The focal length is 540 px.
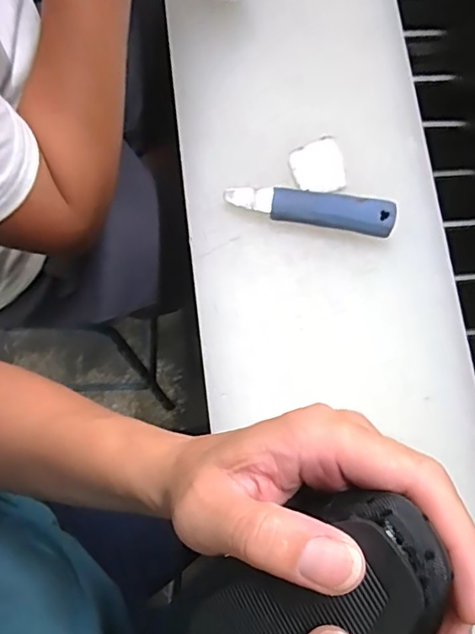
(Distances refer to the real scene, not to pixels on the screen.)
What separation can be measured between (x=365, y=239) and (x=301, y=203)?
0.225 feet

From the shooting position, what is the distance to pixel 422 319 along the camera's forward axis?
19.81 inches

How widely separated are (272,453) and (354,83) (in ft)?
1.574

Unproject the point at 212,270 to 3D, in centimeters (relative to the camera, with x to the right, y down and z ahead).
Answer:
(-1.9, -3.2, 52.8)

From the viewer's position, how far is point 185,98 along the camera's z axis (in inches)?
24.09

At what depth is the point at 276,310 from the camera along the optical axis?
1.687 feet

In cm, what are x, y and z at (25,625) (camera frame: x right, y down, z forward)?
(-13.4, 19.7, 31.5)

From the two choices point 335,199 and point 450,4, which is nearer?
point 335,199

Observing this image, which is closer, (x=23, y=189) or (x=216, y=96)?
(x=23, y=189)

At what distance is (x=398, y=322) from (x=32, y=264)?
1.366 ft

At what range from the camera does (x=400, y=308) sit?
1.665ft

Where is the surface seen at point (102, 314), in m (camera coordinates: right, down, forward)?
(-0.171, 0.011, 0.740)

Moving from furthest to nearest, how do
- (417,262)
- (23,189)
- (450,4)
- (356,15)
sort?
(450,4)
(356,15)
(417,262)
(23,189)

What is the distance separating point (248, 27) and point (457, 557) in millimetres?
586

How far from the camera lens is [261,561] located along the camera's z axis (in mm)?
167

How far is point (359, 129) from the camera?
583mm

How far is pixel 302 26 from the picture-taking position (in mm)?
615

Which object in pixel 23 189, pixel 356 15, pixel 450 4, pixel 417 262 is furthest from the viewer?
pixel 450 4

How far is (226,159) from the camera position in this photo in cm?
58.1

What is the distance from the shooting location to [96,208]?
1.775 feet

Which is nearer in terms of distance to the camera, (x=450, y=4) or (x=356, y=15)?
(x=356, y=15)

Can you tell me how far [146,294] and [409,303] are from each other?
0.372m

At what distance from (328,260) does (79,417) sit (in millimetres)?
291
